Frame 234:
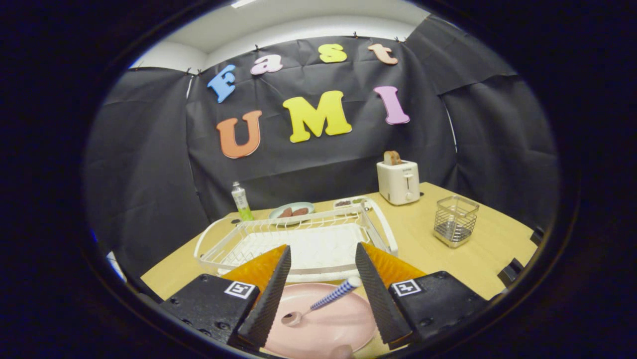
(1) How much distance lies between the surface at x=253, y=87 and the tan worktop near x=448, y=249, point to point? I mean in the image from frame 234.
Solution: 1.212 m.
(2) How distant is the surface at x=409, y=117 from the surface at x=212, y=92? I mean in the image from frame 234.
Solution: 1.318 m.
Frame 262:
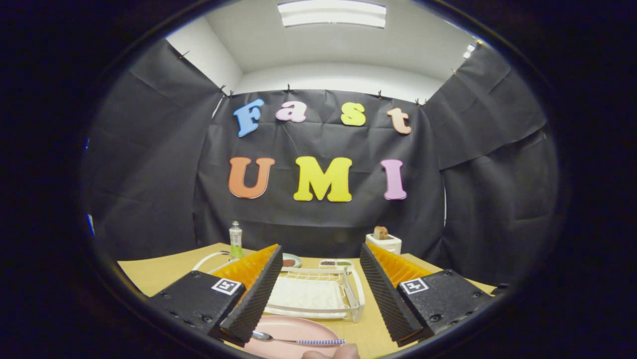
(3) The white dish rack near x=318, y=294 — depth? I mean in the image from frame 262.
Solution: 0.373 m.
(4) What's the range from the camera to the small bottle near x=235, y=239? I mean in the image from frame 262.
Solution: 0.579 m.
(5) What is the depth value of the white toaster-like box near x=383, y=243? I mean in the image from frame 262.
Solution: 0.567 m.
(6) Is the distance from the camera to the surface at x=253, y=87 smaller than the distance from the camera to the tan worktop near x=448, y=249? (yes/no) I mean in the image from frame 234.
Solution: No.
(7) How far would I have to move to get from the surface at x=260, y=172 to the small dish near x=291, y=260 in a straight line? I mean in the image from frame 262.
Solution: 0.608 m.
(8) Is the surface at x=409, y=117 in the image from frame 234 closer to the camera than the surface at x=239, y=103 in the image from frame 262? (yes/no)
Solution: Yes.
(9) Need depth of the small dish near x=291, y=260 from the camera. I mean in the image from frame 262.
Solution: 0.661 m.
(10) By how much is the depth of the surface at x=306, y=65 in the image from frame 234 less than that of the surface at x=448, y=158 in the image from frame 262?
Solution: 0.120 m.
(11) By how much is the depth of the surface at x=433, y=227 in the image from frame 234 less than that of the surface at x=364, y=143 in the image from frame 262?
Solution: 0.706 m.
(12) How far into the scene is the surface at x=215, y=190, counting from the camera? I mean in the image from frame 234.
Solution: 0.875 m.
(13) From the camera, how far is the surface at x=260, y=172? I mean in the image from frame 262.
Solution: 0.933 m.
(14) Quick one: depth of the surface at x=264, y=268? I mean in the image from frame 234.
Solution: 0.095 m.
